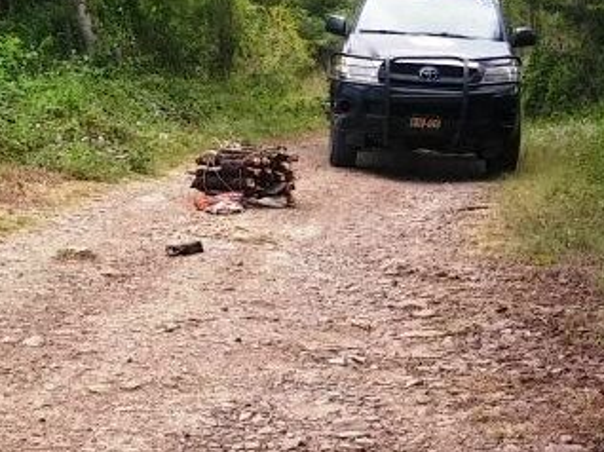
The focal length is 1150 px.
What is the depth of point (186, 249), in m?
7.742
